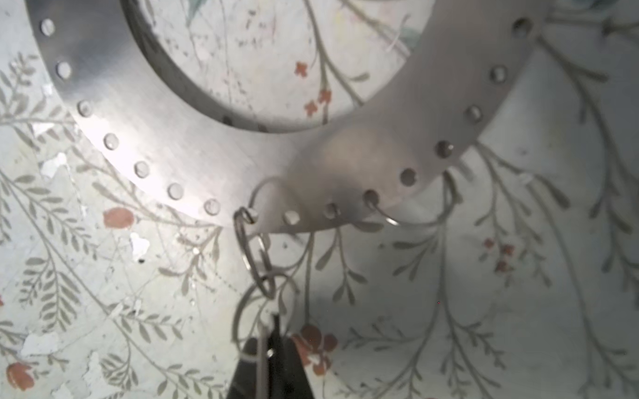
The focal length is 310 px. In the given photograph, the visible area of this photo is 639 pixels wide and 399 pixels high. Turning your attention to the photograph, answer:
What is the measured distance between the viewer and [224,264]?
4.10 inches

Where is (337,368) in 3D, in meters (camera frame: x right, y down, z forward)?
(0.005, 0.056, 0.119)

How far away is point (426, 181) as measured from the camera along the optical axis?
3.90 inches

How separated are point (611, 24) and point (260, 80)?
0.094 metres

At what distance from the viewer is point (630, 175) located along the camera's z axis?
0.106 m

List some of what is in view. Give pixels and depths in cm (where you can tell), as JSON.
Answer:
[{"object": "disc", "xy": [179, 147], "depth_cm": 9.1}, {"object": "ring", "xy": [240, 311]}]

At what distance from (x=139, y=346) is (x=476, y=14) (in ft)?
0.485

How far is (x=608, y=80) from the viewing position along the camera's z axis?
0.097 meters

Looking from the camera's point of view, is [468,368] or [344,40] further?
[468,368]

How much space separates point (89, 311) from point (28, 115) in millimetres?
67

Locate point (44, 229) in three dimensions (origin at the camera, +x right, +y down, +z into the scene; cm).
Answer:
(-9.5, 1.0, 9.5)

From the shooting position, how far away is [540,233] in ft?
0.359

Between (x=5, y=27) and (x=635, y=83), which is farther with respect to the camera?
(x=635, y=83)

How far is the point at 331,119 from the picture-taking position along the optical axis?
9.3 centimetres

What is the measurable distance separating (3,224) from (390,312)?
136 mm

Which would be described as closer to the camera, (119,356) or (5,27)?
(5,27)

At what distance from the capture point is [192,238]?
0.100m

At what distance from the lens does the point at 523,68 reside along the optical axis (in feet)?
0.309
